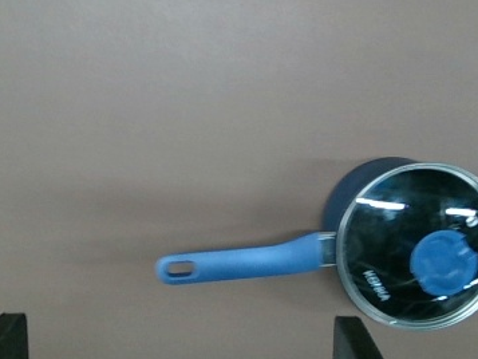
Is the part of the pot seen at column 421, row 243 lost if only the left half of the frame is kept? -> yes
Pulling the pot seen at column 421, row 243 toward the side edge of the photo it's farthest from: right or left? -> left
